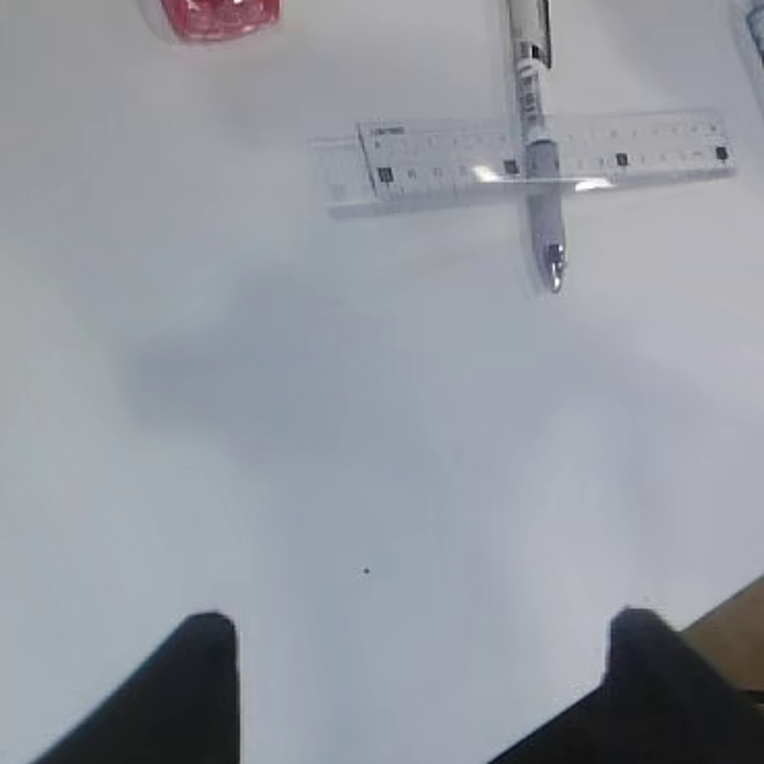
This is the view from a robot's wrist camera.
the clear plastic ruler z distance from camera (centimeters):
33.9
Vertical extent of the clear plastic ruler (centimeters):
1.7
